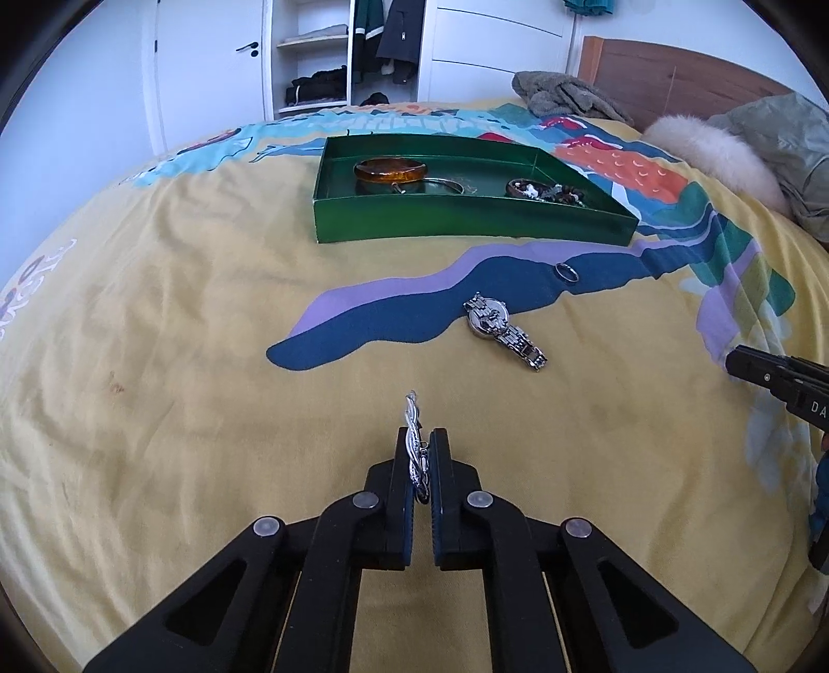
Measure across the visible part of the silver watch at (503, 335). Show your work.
Actual size ~ 4.5 cm
Endpoints: (473, 297), (523, 361)
Apparent size = sqrt((523 - 473)**2 + (361 - 297)**2) = 81 px
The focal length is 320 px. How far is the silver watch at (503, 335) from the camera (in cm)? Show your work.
Distance = focal length * actual size / apparent size = 320 * 4.5 / 81 = 17.8 cm
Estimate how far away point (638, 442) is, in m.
0.131
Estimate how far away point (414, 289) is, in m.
0.186
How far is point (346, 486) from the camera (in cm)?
11.5
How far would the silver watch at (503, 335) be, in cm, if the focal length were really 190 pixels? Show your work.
Distance = focal length * actual size / apparent size = 190 * 4.5 / 81 = 10.6 cm
